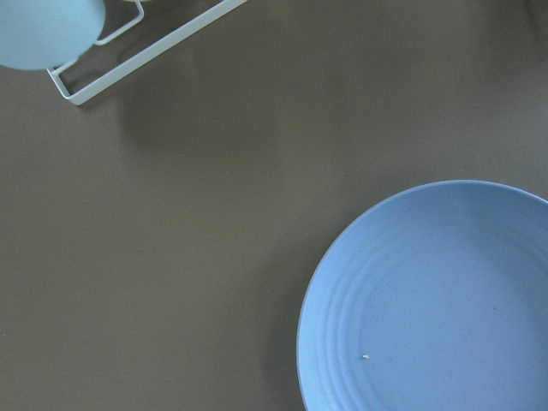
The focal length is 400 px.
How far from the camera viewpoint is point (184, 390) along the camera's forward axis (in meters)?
0.29

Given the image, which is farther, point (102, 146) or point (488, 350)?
point (102, 146)

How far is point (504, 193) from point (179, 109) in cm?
24.8

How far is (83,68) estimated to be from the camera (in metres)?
0.32

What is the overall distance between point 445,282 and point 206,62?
248 mm

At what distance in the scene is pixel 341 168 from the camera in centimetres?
30.4

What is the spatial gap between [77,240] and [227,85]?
0.550 feet

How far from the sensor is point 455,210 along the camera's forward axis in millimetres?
286

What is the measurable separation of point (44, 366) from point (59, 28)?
0.24m

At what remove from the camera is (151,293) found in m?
0.30

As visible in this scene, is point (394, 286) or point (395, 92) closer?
point (394, 286)

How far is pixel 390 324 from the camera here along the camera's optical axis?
28.6 centimetres

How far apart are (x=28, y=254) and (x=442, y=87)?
1.132ft

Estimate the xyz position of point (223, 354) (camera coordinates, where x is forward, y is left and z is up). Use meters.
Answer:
(0.293, 0.038, -0.108)

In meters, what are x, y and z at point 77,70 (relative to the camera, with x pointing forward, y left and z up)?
(0.322, 0.159, 0.111)

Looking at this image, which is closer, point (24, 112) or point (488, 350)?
point (488, 350)

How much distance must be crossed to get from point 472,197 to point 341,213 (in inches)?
3.62

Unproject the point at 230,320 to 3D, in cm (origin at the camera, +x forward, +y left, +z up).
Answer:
(29.6, 3.2, -8.4)

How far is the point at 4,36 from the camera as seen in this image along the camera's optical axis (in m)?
0.21

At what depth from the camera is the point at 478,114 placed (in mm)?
303

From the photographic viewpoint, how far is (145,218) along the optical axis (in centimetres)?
30.7
